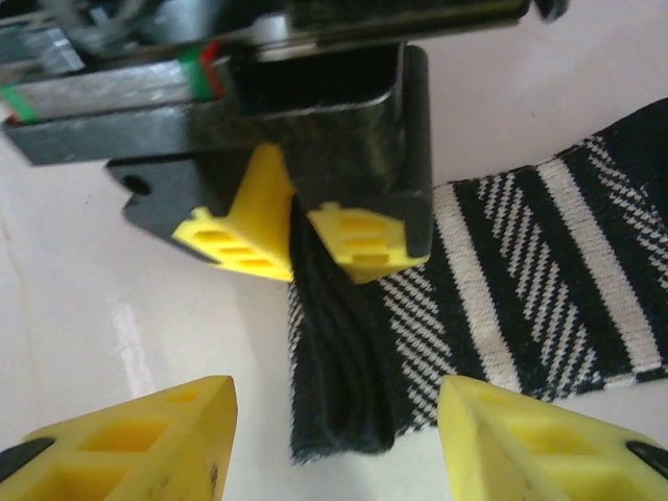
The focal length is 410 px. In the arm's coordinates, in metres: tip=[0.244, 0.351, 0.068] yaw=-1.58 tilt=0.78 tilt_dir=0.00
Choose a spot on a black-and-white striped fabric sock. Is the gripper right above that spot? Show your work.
Black-and-white striped fabric sock: pixel (539, 294)
Spot straight below the gripper: (338, 394)
Error right in the image ~ 0.077 m
Error up in the image ~ 0.037 m
Image right, in the arm's axes = (cos(yaw), sin(yaw)) = (cos(-1.58), sin(-1.58)) = (-0.009, -1.000)
Image up, in the arm's axes = (-sin(yaw), cos(yaw)) = (1.000, -0.009)
Move = error right * image right + error up * image up = 0.077 * (-0.009, -1.000) + 0.037 * (1.000, -0.009) = (0.036, -0.077) m
Goal = tip + move = (0.244, 0.351) + (0.036, -0.077) = (0.280, 0.274) m
Distance to move = sqrt(0.036**2 + (-0.077)**2) = 0.085 m
Lined up (within 0.02 m)? 0.085 >= 0.02, so no
